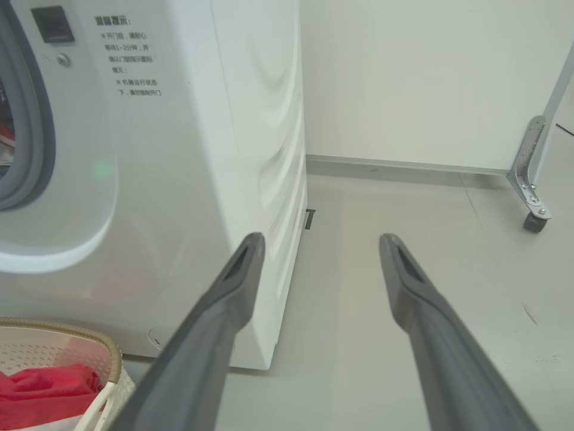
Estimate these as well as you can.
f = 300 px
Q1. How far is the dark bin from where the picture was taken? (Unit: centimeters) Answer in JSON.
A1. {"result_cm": null}

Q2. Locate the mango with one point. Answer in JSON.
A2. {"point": null}

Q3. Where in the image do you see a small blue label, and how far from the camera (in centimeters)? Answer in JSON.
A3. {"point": null, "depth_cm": null}

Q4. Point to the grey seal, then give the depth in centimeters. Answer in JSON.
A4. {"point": [39, 120], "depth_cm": 24.7}

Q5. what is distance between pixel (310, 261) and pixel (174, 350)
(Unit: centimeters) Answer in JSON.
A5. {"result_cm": 58.8}

